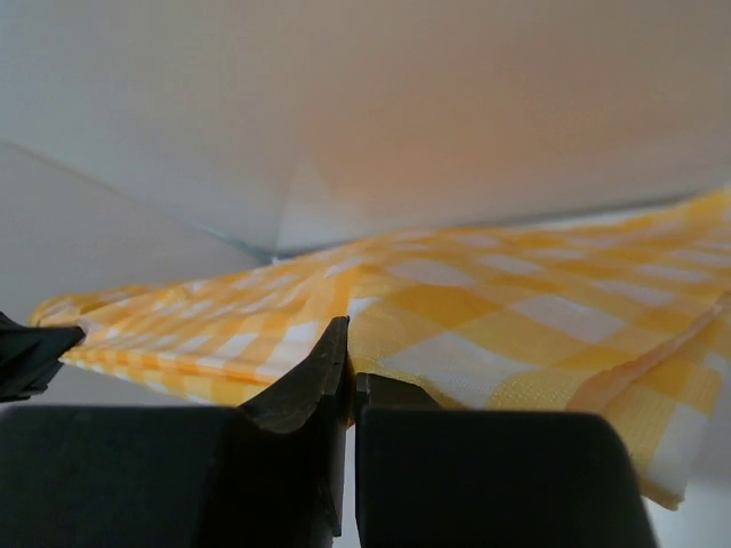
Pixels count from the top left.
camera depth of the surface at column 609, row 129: 37.6 cm
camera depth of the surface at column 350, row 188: 58.8 cm
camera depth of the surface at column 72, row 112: 54.3 cm
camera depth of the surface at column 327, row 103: 42.7 cm
